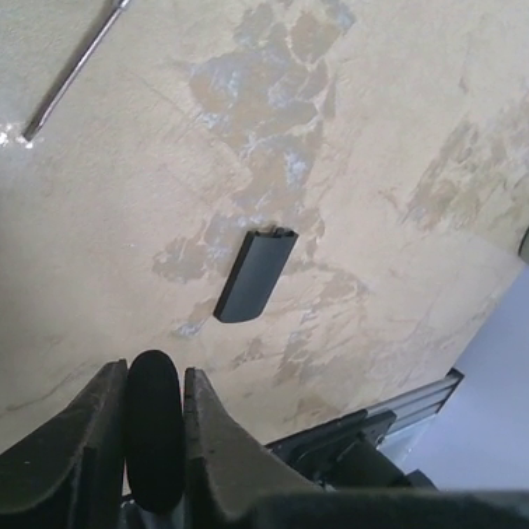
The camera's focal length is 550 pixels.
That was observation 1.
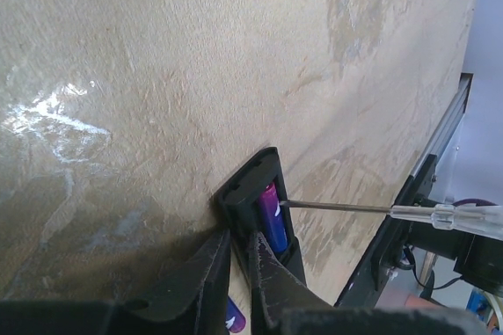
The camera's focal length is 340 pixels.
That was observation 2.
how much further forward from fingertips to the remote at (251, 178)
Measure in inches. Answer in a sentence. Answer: The remote at (251, 178) is 0.7 in ahead.
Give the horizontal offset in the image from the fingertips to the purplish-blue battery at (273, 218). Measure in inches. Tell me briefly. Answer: 0.6 in right, approximately.
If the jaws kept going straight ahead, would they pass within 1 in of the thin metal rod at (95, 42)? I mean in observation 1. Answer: No.
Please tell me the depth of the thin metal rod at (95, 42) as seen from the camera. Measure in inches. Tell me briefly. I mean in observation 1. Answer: Maybe 6.8 in.
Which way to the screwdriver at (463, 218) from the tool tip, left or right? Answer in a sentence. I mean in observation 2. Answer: The answer is right.
